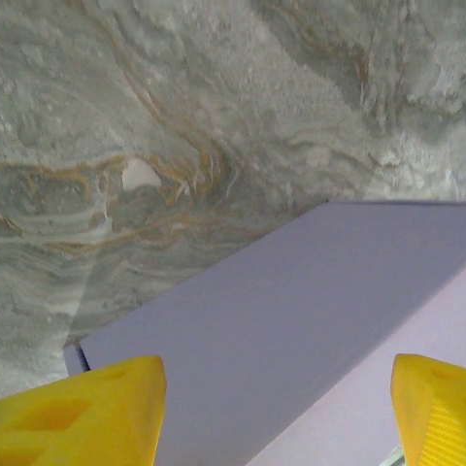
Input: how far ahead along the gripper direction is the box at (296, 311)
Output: Projected onto the approach axis, the distance from the fingertips to the box at (296, 311) comes to 6.2 centimeters.
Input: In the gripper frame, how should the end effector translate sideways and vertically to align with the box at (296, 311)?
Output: To center the box at (296, 311) on the tool axis, the gripper moves 0.8 centimeters to the right and 2.7 centimeters down.
